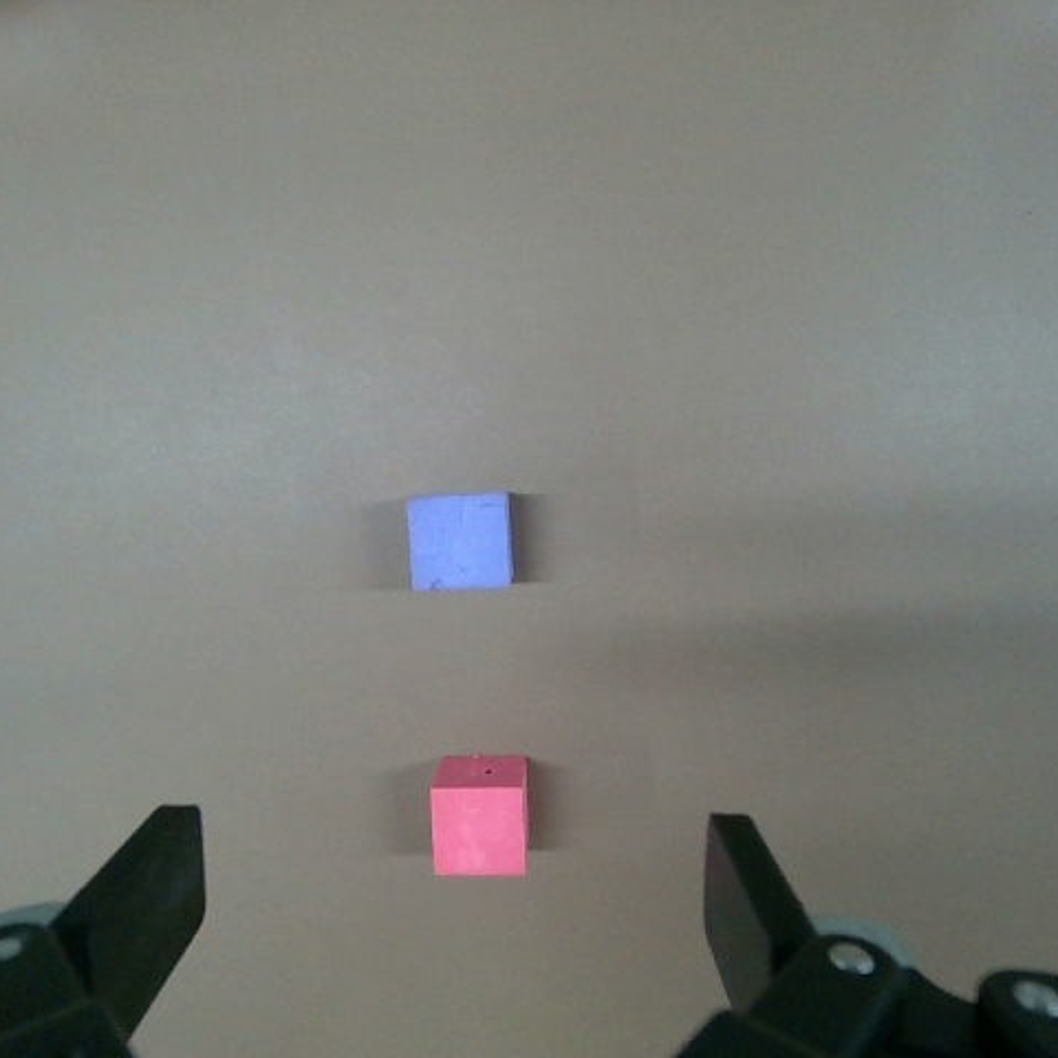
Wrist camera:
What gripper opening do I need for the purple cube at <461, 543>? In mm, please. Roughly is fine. 66
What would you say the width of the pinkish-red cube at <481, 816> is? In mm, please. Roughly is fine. 64
